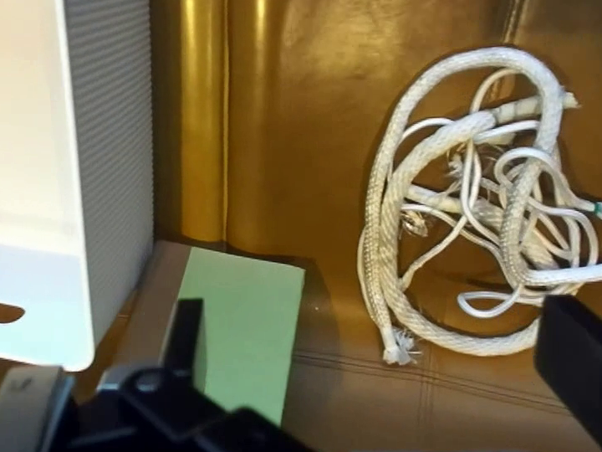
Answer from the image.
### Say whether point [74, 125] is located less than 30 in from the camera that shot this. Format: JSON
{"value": true}

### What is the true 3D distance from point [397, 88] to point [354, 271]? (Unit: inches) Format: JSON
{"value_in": 7.0}

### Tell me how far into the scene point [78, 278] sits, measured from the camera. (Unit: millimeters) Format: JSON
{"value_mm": 597}

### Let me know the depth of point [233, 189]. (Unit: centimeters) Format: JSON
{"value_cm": 57.8}

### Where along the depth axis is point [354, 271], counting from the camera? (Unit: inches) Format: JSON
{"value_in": 23.5}

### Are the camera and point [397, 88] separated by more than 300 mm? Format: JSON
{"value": true}

